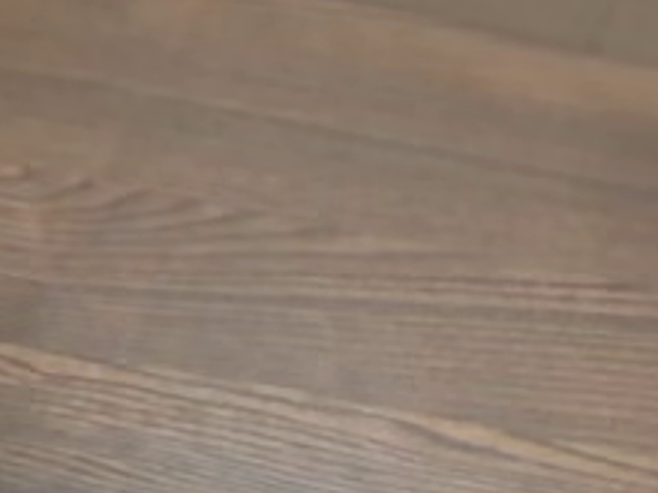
How far off is the spot at [292, 392] from whoever took this picture? A rough figure will do. Reply in plain English.
Depth: 19 inches.
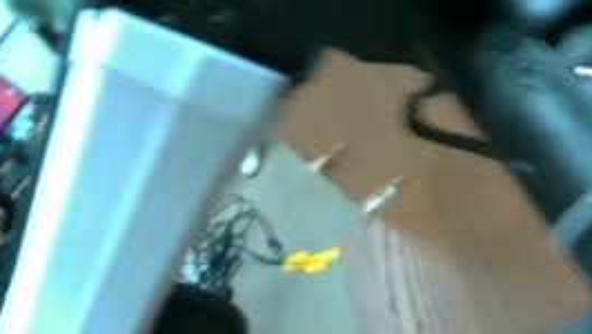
How far off is the spot at [488, 87] from whoever took this picture? A rough figure will do. Reply in plain English.
Depth: 7 inches.
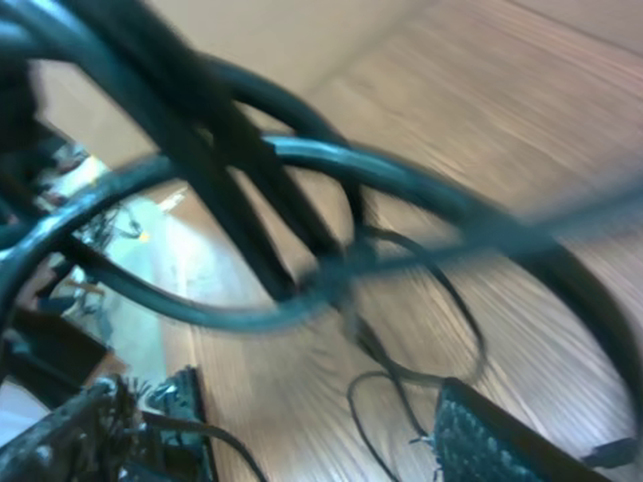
How far off is the spot at [417, 446] from whoever took this picture? A rough figure will do. Reply in plain English.
Depth: 18 inches.
